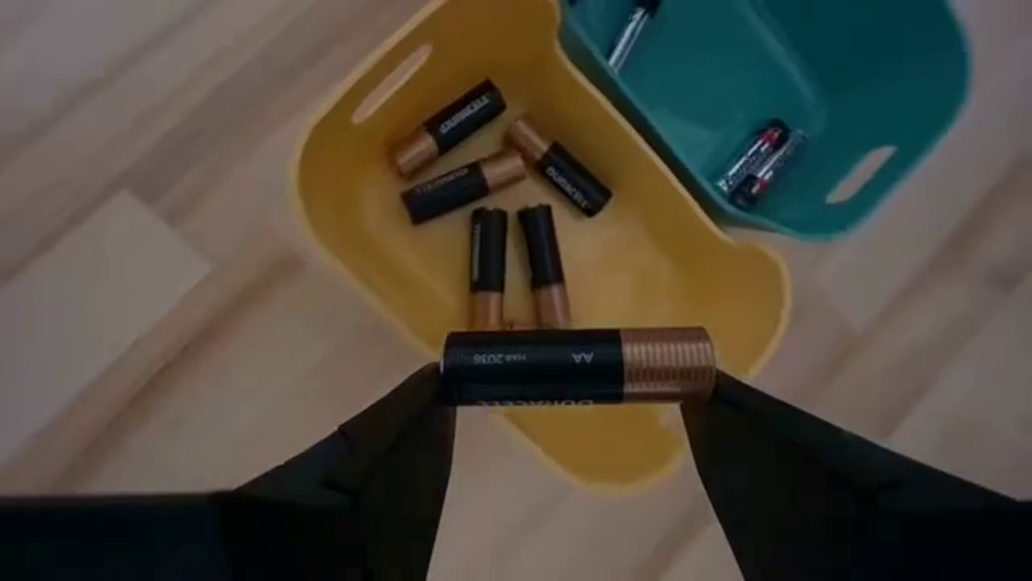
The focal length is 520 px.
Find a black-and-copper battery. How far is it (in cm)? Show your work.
Pixel: (550, 365)
Edge pixels: (440, 368), (716, 365)
Span in the image = √((716 − 440)² + (368 − 365)²) = 276 px
True span ≈ 4.9 cm
Distance = focal length × true span / span in the image = 520 × 4.9 / 276 = 9.2 cm
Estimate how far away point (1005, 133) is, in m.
0.266
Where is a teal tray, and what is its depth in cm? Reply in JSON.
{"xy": [847, 66], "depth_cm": 22.0}
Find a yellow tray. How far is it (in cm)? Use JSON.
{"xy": [657, 268], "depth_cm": 22.6}
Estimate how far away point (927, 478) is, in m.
0.061
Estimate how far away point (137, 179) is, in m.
0.186
